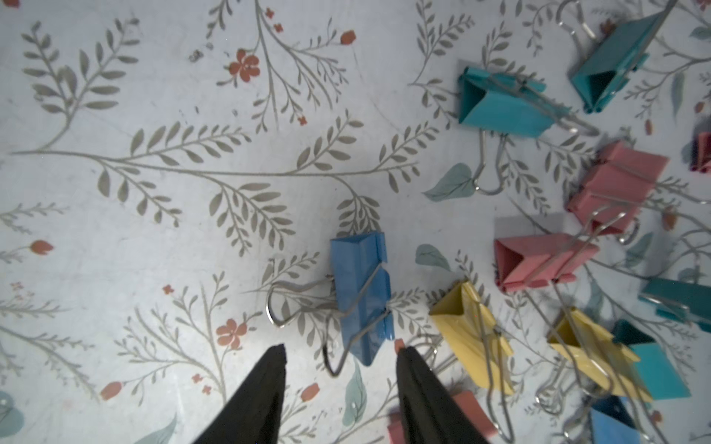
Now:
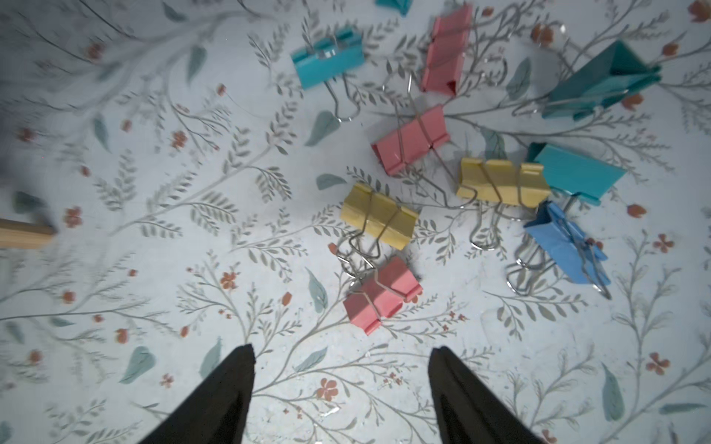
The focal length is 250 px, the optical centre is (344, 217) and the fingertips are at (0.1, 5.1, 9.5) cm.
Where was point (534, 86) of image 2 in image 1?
[645, 263]
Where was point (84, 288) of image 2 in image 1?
out of view
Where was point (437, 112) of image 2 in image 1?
[590, 253]
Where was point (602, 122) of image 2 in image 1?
[669, 326]
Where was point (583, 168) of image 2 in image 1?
[661, 372]
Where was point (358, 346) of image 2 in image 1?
out of view
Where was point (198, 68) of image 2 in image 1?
out of view
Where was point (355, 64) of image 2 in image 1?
[524, 134]
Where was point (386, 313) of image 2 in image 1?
out of view
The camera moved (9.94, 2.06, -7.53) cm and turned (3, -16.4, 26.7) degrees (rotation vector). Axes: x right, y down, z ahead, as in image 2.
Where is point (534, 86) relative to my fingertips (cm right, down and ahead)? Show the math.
Same point in image 1: (645, 263)
Lens distortion: small
With the camera's turn undone = (645, 263) rotated by (-3, 16.4, -26.7) degrees = (902, 60)
Disparity in x = 902 - 534 = 368 px
Pixels from centre = 902 - 344 = 558 px
Depth = (focal length * move right - pixels from centre * move ahead) / disparity = (250 * 9.94 - 558 * (-7.53)) / 368 = (2485 - (-4201.74)) / 368 = 6686.74 / 368 = 18.2 cm
Right of the camera ≈ 13.9 cm
Down from the camera ≈ -8.9 cm
Offset = (right, down, depth) - fingertips = (13.9, -8.9, 18.2) - (0.1, 5.1, 9.5) = (13.8, -14.0, 8.7) cm
Between the fingers? no
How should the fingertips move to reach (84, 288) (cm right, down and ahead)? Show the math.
Same point in image 1: out of view, so can't triangulate
Depth ≈ 20.1 cm
Right of the camera ≈ -21.0 cm
Down from the camera ≈ 5.4 cm
Offset = (right, down, depth) - fingertips = (-21.0, 5.4, 20.1) - (0.1, 5.1, 9.5) = (-21.1, 0.3, 10.6) cm
Between the fingers? no
